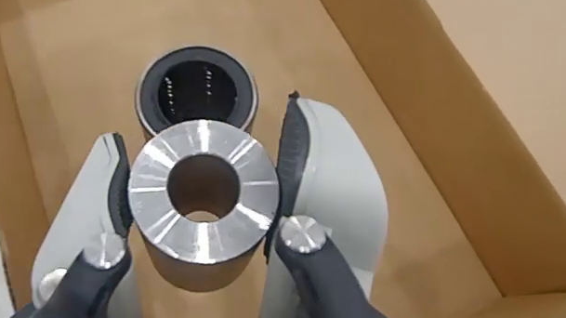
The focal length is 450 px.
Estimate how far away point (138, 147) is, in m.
0.247
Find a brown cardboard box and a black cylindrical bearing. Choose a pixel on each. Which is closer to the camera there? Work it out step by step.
Brown cardboard box: at (69, 24), depth ≈ 27.9 cm
Black cylindrical bearing: at (148, 93), depth ≈ 18.4 cm
Compare the depths: 18.4 < 27.9
Closer: black cylindrical bearing
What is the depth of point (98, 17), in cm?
28.1
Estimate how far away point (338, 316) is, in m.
0.074
